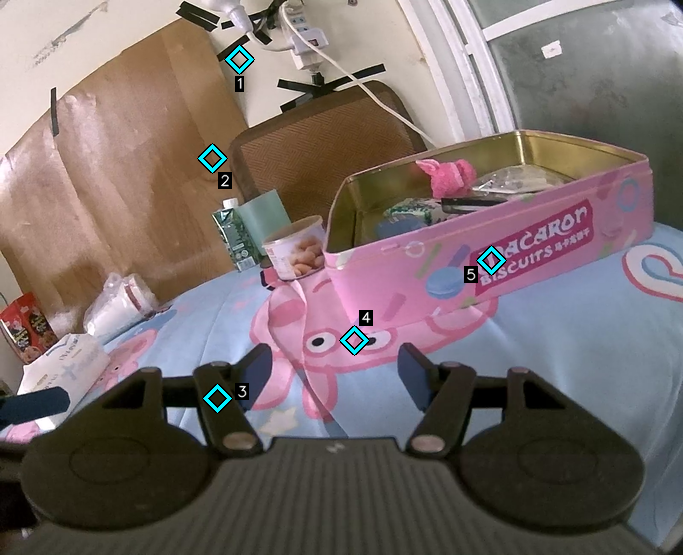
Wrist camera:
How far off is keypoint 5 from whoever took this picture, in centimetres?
20.0 cm or so.

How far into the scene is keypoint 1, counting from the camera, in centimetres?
Approximately 50.6 cm.

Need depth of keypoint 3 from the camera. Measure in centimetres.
7.2 cm, roughly.

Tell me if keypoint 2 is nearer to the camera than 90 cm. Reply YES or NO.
YES

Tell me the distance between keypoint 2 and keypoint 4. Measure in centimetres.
My estimate is 49.3 cm.

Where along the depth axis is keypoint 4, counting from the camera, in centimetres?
Looks like 23.9 cm.

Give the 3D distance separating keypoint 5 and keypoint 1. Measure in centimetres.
It's about 59.6 cm.

